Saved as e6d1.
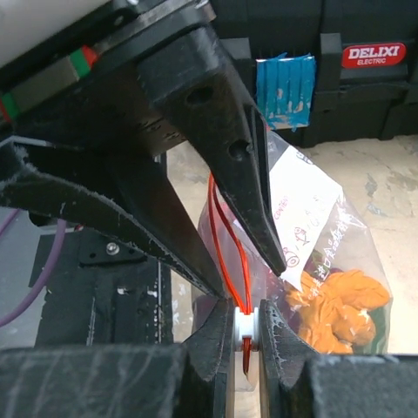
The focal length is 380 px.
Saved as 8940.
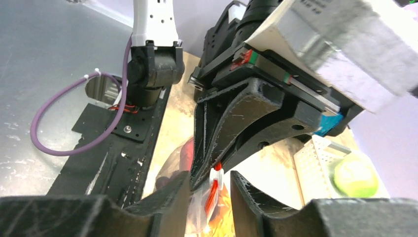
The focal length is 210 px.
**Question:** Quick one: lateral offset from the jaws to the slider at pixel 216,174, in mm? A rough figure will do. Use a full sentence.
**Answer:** Taken left-right from the claw, the slider at pixel 216,174 is located 6 millimeters to the right.

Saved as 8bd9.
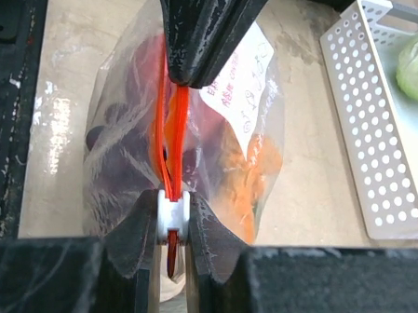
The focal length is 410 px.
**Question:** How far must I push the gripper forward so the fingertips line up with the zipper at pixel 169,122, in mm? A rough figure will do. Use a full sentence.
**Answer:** The gripper's remaining advance to be level with the zipper at pixel 169,122 is 14 millimeters.

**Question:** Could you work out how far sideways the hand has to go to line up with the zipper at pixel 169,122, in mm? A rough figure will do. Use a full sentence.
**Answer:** Measured sideways from the fingers, the position of the zipper at pixel 169,122 is 1 millimeter to the left.

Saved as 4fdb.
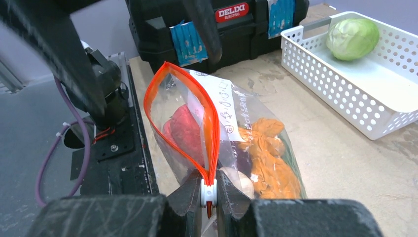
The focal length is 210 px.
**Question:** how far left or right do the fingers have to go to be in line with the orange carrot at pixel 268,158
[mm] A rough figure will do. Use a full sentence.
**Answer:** The horizontal offset in the image from the tool tip to the orange carrot at pixel 268,158 is 60 millimeters to the right.

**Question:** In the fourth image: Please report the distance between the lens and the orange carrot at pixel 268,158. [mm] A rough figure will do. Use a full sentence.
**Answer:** In camera coordinates, the orange carrot at pixel 268,158 has a depth of 218 millimeters.

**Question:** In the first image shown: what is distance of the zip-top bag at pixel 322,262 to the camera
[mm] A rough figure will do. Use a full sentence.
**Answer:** From the lens, the zip-top bag at pixel 322,262 is about 233 millimeters away.

